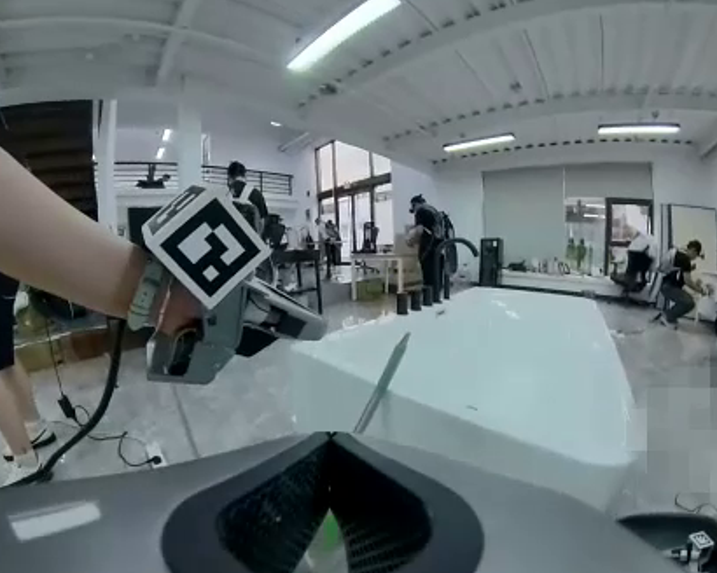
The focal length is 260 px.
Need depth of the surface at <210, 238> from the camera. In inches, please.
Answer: Close to 6.7 in.
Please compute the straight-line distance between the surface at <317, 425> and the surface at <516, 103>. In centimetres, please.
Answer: The distance is about 444.1 cm.
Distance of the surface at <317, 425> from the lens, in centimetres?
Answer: Close to 58.9 cm.
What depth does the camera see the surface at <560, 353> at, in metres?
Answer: Maybe 0.565 m.
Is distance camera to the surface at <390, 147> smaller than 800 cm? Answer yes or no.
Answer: yes
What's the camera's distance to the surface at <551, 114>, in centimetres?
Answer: Estimated at 284.2 cm.
